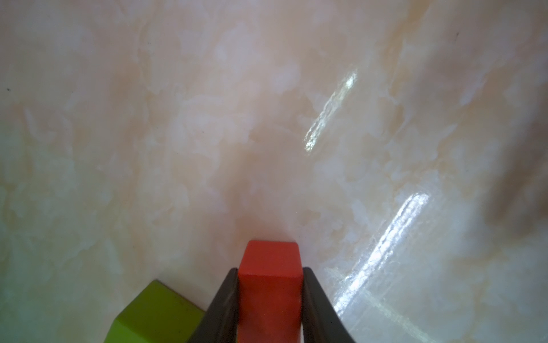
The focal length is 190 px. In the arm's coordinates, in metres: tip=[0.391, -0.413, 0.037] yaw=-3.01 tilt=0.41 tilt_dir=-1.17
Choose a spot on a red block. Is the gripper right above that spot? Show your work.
Red block: at (267, 261)
Where the gripper would land: (270, 276)
Offset right in the picture ≈ -0.001 m
Offset up in the picture ≈ 0.010 m
Picture right, in the arm's axes = (cos(yaw), sin(yaw)) = (cos(-3.01), sin(-3.01)) = (-0.991, -0.131)
Picture up, in the arm's axes = (-sin(yaw), cos(yaw)) = (0.131, -0.991)
Move = offset right * picture right + offset up * picture up = -0.001 * (-0.991, -0.131) + 0.010 * (0.131, -0.991) = (0.002, -0.010) m
Target = tip + move = (0.391, -0.413) + (0.002, -0.010) = (0.393, -0.423) m
Distance to move = sqrt(0.002^2 + (-0.010)^2) = 0.010 m
Lined up (within 0.02 m)? 0.010 < 0.02, so yes
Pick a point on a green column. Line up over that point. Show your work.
Green column: at (153, 315)
Where the gripper would land: (270, 276)
Offset right in the picture ≈ -0.065 m
Offset up in the picture ≈ -0.025 m
Picture right, in the arm's axes = (cos(yaw), sin(yaw)) = (cos(-3.01), sin(-3.01)) = (-0.991, -0.131)
Picture up, in the arm's axes = (-sin(yaw), cos(yaw)) = (0.131, -0.991)
Move = offset right * picture right + offset up * picture up = -0.065 * (-0.991, -0.131) + (-0.025) * (0.131, -0.991) = (0.061, 0.033) m
Target = tip + move = (0.391, -0.413) + (0.061, 0.033) = (0.452, -0.380) m
Distance to move = sqrt(0.061^2 + 0.033^2) = 0.069 m
Already lined up (within 0.02 m)? 0.069 >= 0.02, so no
